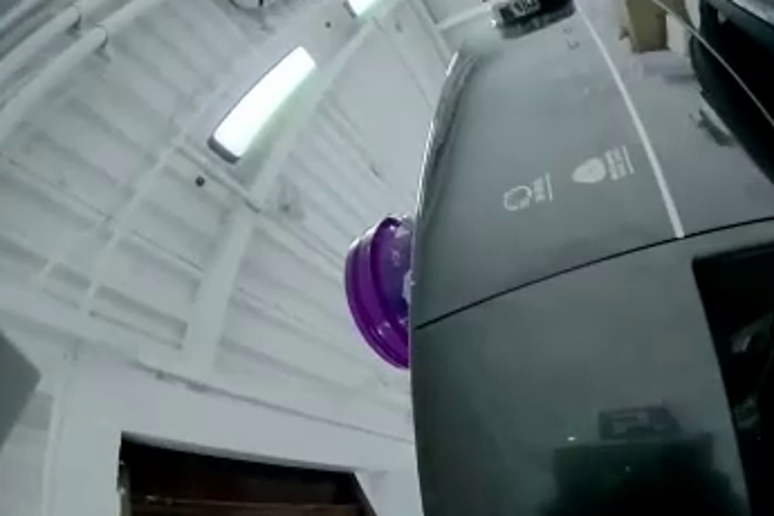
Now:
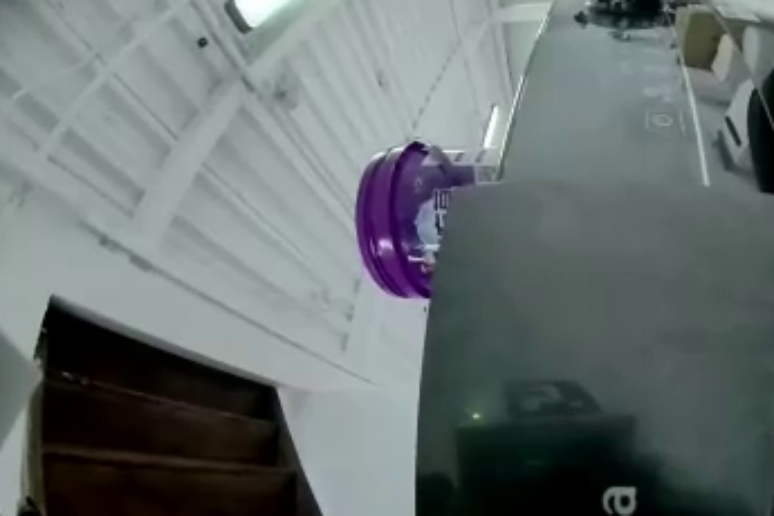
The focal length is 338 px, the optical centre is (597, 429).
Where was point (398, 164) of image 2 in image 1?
[373, 244]
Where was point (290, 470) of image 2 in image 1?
out of view
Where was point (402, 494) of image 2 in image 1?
out of view
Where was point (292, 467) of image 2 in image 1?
out of view
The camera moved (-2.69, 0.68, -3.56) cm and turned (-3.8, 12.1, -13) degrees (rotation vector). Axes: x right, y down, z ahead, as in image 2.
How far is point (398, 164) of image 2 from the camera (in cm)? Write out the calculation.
Same point in image 1: (373, 244)
Lens distortion: too large to triangulate
Depth by eye ≈ 23.0 cm
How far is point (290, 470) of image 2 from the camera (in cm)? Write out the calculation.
Same point in image 1: out of view, so can't triangulate
Depth by eye ≈ 135.1 cm
